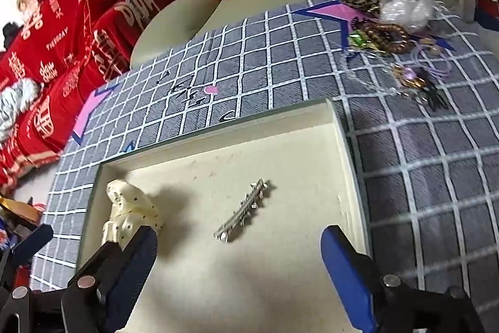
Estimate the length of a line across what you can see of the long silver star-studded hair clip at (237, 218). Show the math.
Real span ≈ 6.4 cm
Opposite edges: (220, 241), (264, 182)
Span in pixels = √((264 - 220)² + (241 - 182)²) = 74 px
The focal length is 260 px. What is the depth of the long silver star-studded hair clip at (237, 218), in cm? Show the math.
Depth = focal length × real span / span in pixels = 260 × 6.4 / 74 = 22.5 cm
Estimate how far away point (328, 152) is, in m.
0.22
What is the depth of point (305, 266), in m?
0.18
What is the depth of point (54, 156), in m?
1.40
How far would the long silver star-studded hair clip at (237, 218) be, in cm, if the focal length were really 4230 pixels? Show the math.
Depth = focal length × real span / span in pixels = 4230 × 6.4 / 74 = 365.8 cm
